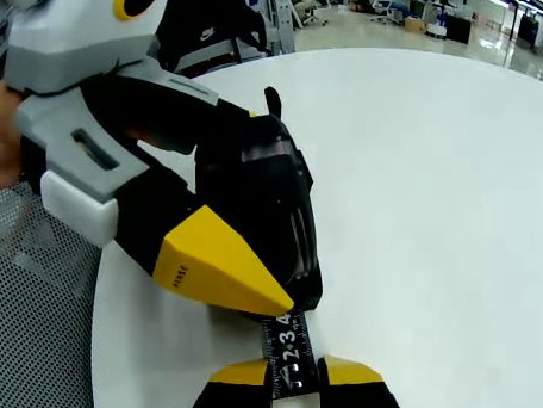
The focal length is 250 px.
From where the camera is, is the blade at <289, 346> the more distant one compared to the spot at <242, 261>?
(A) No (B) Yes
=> B
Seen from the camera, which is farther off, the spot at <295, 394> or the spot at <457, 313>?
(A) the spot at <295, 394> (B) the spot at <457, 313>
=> B
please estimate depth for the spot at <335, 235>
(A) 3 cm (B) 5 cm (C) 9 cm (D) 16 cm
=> D
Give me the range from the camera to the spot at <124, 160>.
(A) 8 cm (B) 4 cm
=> A
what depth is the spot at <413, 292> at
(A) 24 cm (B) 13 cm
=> B
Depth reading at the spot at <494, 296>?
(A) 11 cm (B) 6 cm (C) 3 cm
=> A
